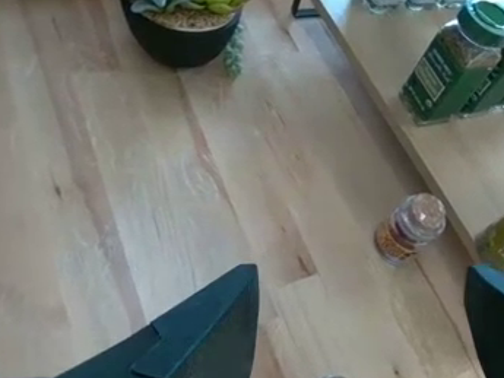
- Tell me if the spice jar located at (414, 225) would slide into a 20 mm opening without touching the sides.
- No.
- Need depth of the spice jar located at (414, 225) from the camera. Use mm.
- Looks like 356 mm.
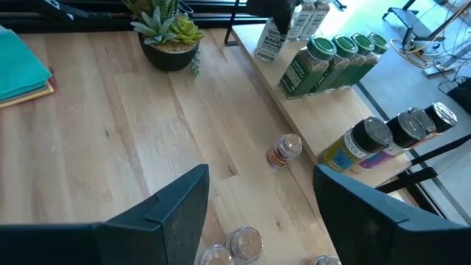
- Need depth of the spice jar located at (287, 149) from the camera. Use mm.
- Looks like 357 mm.
